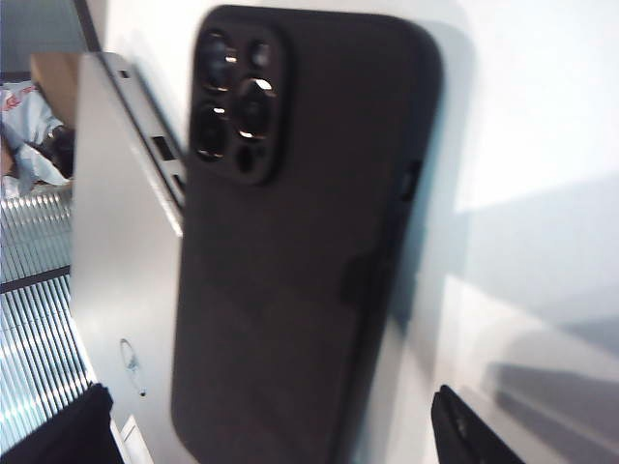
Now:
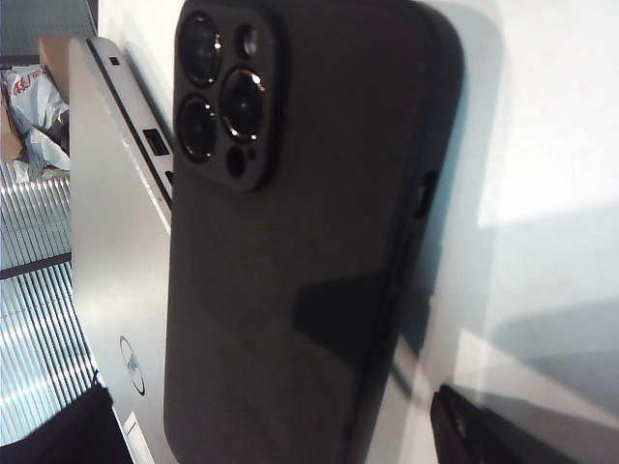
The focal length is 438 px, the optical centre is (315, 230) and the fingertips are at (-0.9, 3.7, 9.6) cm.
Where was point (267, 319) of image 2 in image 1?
[272, 299]
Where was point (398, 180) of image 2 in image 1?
[388, 168]
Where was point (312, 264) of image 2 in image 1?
[314, 246]
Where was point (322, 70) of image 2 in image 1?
[325, 77]
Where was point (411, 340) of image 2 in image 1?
[400, 316]
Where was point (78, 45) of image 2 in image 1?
[91, 60]
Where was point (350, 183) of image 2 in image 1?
[347, 173]
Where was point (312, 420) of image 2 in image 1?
[314, 388]
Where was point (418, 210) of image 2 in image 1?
[404, 194]
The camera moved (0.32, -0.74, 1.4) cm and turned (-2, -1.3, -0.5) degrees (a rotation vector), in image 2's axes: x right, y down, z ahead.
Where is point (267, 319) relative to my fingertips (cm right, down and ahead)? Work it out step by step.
In image 1: (272, 299)
Lens distortion: small
Without the rotation = (272, 299) rotated by (2, 1.3, 0.5) degrees = (282, 283)
Parallax in y = 283 - 319 = -36 px
Pixels from centre = 283 - 230 = 53 px
Depth = (focal length × move down - pixels from centre × move ahead) / parallax = (438 × (-0.74) - 53 × 1.4) / (-36) = (-324.12 - 74.2) / (-36) = -398.32 / (-36) = 11.1 cm
Right of the camera = (x - centre x) × depth / focal length = (267 - 315) × 11.1 / 438 = -1.2 cm
Down from the camera = (y - centre y) × depth / focal length = (319 - 230) × 11.1 / 438 = 2.3 cm
From the fingertips = (right, down, depth) - fingertips = (-1.2, 2.3, 11.1) - (-0.9, 3.7, 9.6) = (-0.3, -1.4, 1.5) cm
Between the fingers? no
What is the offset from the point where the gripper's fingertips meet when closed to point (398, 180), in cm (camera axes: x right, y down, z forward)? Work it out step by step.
In image 1: (388, 168)
Lens distortion: small
Without the rotation = (388, 168) rotated by (2, 1.3, 0.5) degrees = (399, 153)
Parallax in y = 153 - 180 = -27 px
Pixels from centre = 153 - 230 = -77 px
Depth = (focal length × move down - pixels from centre × move ahead) / parallax = (438 × (-0.74) - (-77) × 1.4) / (-27) = (-324.12 - (-107.8)) / (-27) = -216.32 / (-27) = 8.0 cm
Right of the camera = (x - centre x) × depth / focal length = (398 - 315) × 8.0 / 438 = 1.5 cm
Down from the camera = (y - centre y) × depth / focal length = (180 - 230) × 8.0 / 438 = -0.9 cm
From the fingertips = (right, down, depth) - fingertips = (1.5, -0.9, 8.0) - (-0.9, 3.7, 9.6) = (2.4, -4.6, -1.6) cm
Between the fingers? no
